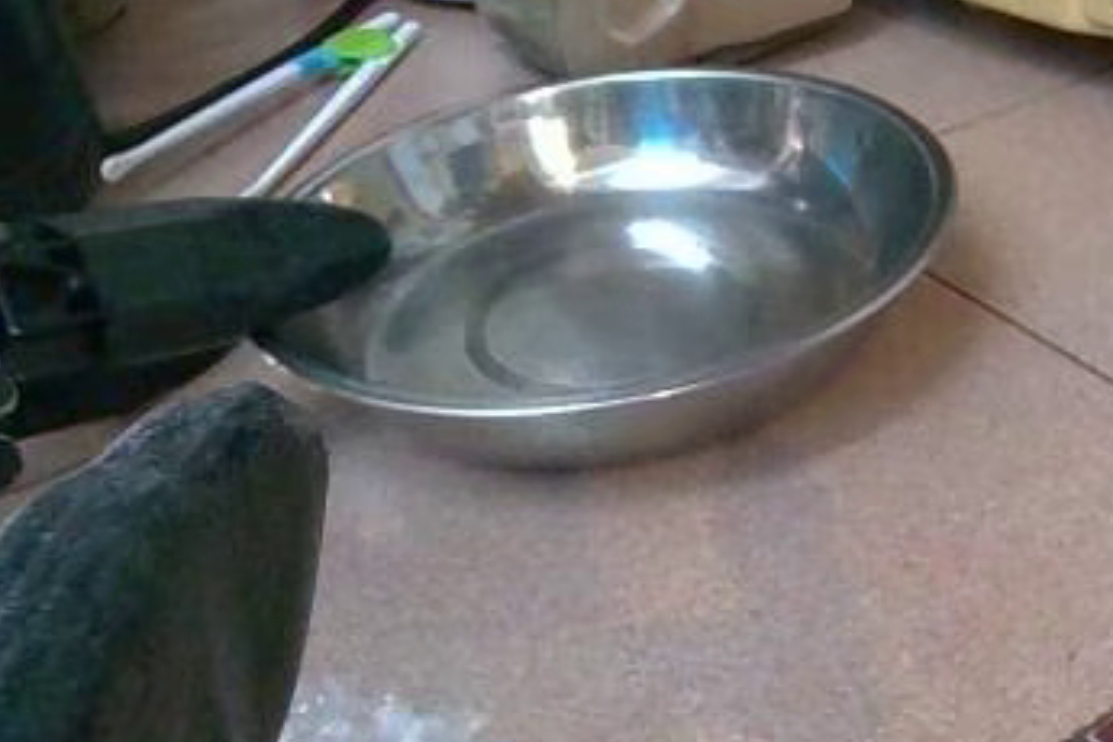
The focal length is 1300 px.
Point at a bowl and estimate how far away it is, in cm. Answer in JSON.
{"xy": [637, 259], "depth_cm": 33.3}
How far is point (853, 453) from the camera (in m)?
0.265
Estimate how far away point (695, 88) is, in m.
0.347
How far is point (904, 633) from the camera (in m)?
0.223
